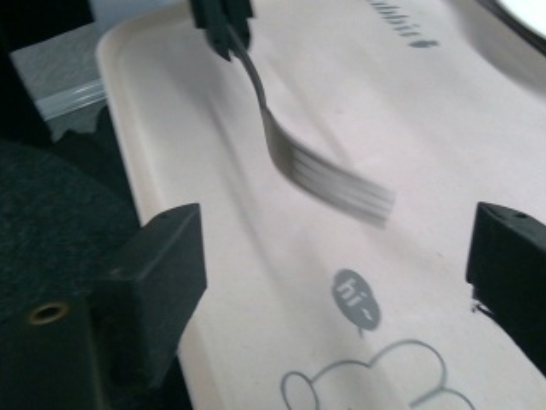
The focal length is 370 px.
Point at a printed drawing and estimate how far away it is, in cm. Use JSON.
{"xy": [360, 299], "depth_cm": 18.2}
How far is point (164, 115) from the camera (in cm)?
24.9
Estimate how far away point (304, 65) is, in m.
0.264
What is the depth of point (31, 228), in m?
0.201
